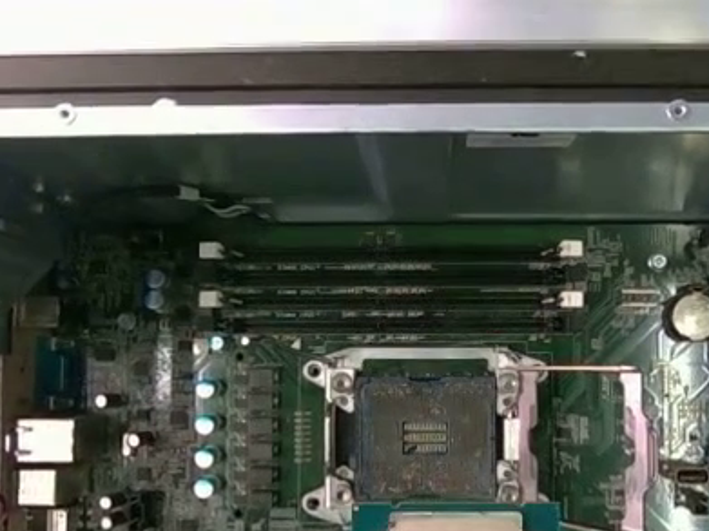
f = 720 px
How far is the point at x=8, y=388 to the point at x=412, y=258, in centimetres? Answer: I'd say 16.8 cm.
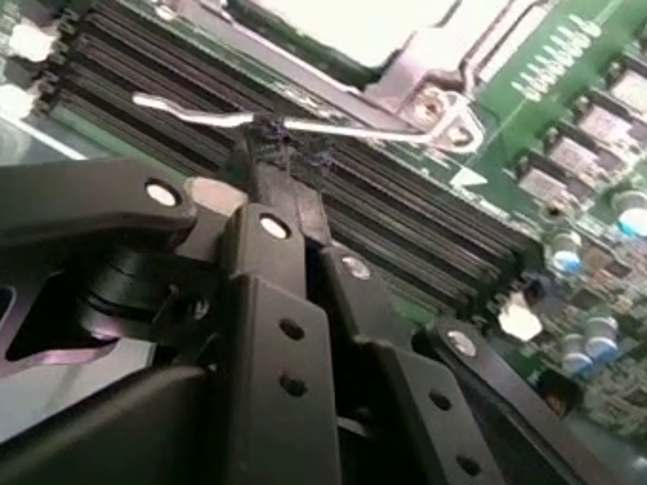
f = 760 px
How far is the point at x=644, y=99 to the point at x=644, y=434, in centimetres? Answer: I'd say 12.2 cm.
